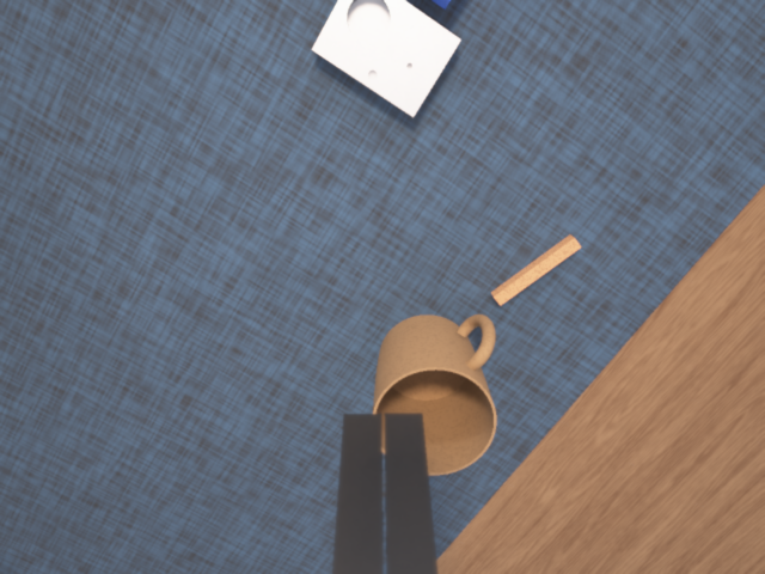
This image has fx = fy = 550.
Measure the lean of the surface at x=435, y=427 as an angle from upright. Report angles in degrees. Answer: approximately 1°
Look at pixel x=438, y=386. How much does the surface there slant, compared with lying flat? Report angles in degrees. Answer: approximately 0°
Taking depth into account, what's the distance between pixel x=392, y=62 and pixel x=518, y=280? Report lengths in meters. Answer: approximately 0.197m
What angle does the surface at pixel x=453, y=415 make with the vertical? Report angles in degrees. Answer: approximately 2°
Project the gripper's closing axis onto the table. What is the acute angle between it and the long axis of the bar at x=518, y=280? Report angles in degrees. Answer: approximately 39°
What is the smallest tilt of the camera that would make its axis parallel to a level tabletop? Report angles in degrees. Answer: approximately 71°
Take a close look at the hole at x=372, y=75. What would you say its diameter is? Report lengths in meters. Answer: approximately 0.007m
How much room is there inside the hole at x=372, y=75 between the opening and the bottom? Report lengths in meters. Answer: approximately 0.004m
